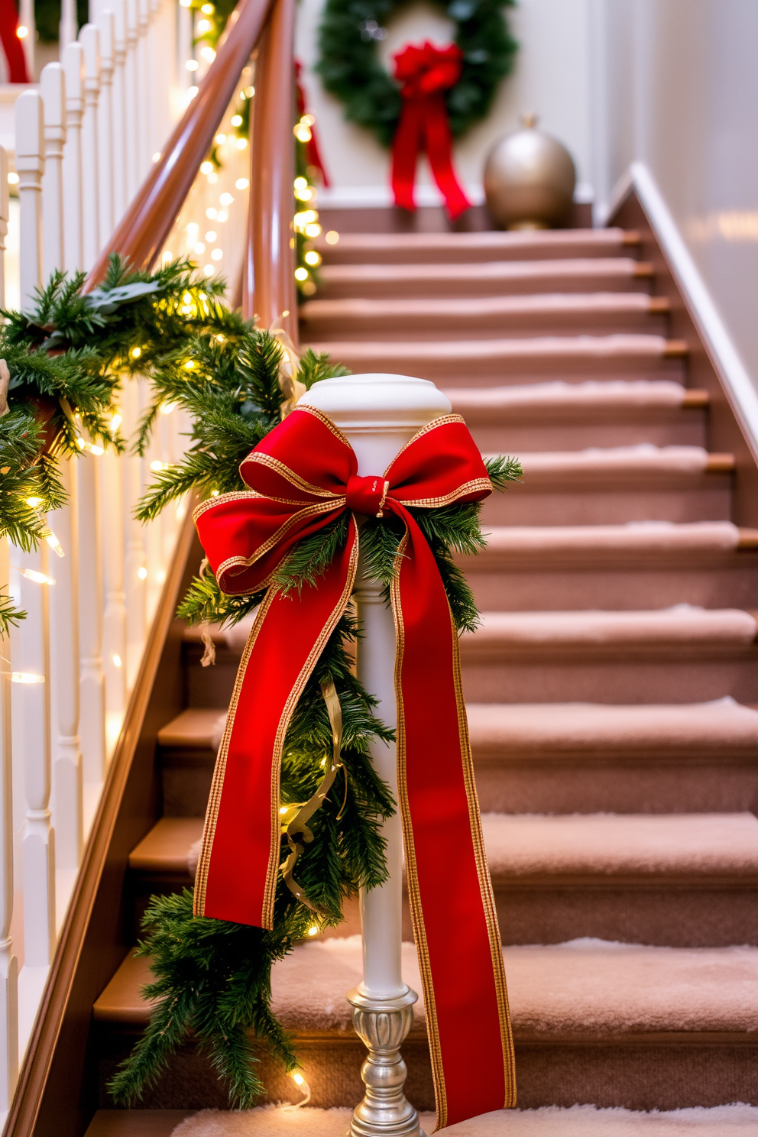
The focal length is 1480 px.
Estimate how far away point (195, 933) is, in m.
1.49
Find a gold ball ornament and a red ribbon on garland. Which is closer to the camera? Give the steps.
Gold ball ornament: pixel (529, 179), depth ≈ 407.0 cm
Red ribbon on garland: pixel (427, 720), depth ≈ 143.1 cm
Comparison: 143.1 < 407.0
Closer: red ribbon on garland
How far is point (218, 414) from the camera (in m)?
1.49
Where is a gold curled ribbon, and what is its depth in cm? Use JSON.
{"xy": [314, 801], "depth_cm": 141.5}
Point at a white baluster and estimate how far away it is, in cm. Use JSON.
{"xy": [35, 759], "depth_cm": 170.5}
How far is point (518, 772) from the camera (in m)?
2.21
